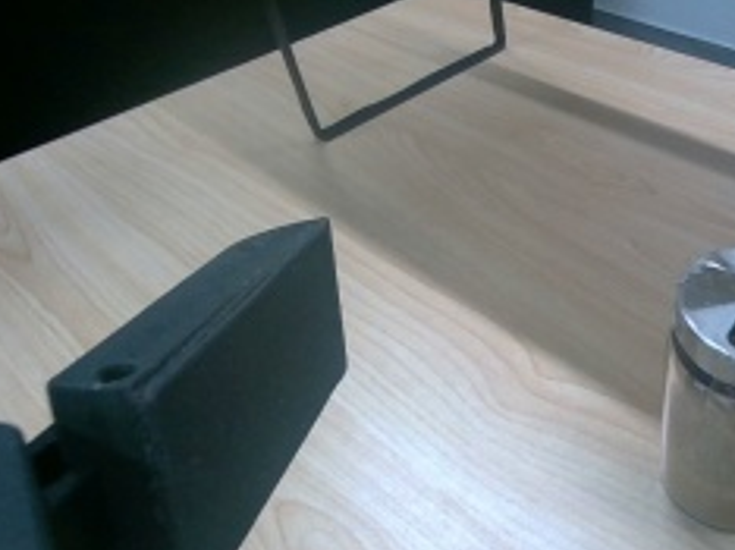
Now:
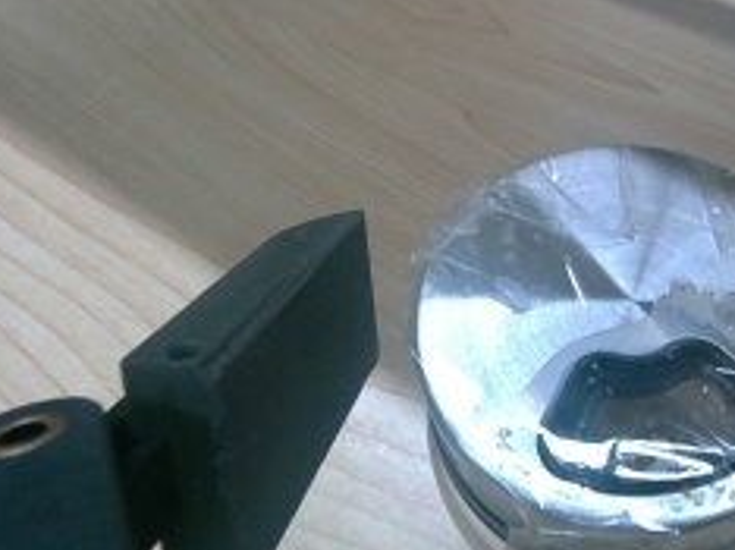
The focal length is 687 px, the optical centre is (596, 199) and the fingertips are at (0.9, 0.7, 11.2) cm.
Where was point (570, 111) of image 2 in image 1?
[698, 243]
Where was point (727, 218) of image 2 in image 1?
out of view
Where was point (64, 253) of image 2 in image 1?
[405, 310]
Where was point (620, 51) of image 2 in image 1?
[727, 207]
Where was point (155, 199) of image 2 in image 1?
[451, 282]
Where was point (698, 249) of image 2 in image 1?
out of view
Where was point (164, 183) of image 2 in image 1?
[455, 274]
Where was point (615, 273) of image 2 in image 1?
out of view
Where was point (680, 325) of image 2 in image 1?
out of view
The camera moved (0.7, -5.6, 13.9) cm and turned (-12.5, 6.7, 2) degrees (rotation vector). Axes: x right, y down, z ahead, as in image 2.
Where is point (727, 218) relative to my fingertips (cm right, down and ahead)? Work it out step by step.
Same point in image 1: out of view, so can't triangulate
Depth by eye ~ 13.5 cm
Right of the camera = (x - centre x) * depth / focal length = (727 - 596) * 13.5 / 687 = 2.6 cm
Down from the camera = (y - centre y) * depth / focal length = (218 - 199) * 13.5 / 687 = 0.4 cm
From the fingertips = (right, down, depth) - fingertips = (2.6, 0.4, 13.5) - (0.9, 0.7, 11.2) = (1.7, -0.3, 2.3) cm
Between the fingers? no
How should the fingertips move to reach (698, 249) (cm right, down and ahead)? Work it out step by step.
Same point in image 1: out of view, so can't triangulate
Depth by eye ~ 12.9 cm
Right of the camera = (x - centre x) * depth / focal length = (698 - 596) * 12.9 / 687 = 1.9 cm
Down from the camera = (y - centre y) * depth / focal length = (249 - 199) * 12.9 / 687 = 0.9 cm
From the fingertips = (right, down, depth) - fingertips = (1.9, 0.9, 12.9) - (0.9, 0.7, 11.2) = (1.0, 0.2, 1.7) cm
Between the fingers? maybe
